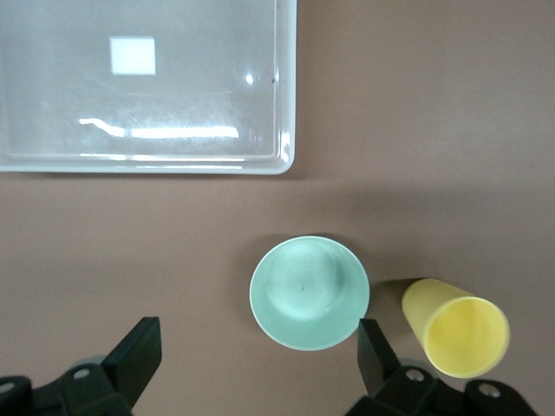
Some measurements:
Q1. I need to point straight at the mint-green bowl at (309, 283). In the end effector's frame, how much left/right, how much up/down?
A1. right: 4.3cm, down: 3.8cm

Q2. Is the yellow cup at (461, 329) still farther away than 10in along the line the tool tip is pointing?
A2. nope

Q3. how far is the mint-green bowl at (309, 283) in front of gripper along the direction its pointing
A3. ~21.4cm

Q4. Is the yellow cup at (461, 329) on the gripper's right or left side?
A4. right

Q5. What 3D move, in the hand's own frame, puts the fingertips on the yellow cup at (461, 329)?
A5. right: 19.5cm, down: 7.3cm, forward: 17.0cm

